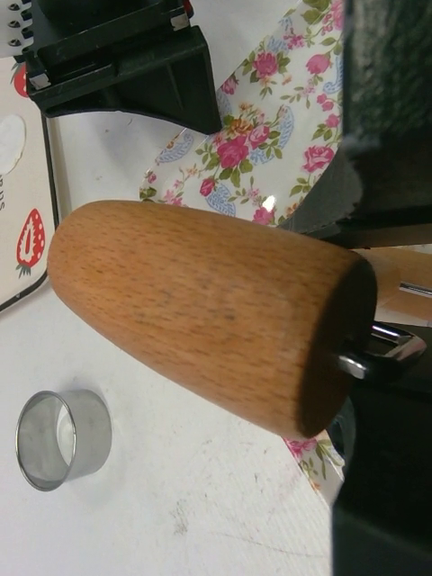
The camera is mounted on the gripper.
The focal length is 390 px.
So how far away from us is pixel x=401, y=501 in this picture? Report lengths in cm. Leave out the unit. 3.6
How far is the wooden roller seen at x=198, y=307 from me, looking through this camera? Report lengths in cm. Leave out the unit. 6.9
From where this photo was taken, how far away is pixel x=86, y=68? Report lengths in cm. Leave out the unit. 20.8
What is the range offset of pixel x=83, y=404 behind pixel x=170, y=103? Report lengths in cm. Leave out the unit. 5.5
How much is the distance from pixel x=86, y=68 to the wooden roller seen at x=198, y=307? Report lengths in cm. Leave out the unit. 19.8
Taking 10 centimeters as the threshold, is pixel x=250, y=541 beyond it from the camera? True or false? True
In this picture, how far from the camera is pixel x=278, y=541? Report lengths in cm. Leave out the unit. 22.9
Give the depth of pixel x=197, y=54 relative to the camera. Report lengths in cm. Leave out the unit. 21.8
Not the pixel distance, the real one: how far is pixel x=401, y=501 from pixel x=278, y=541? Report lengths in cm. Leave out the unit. 23.1
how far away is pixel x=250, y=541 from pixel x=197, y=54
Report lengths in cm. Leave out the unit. 28.9
